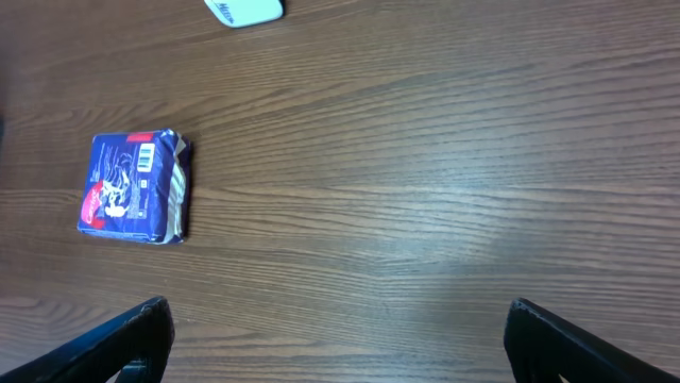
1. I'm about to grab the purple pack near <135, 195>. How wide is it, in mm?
roughly 128 millimeters
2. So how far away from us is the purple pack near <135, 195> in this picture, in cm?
roughly 39.4 centimeters
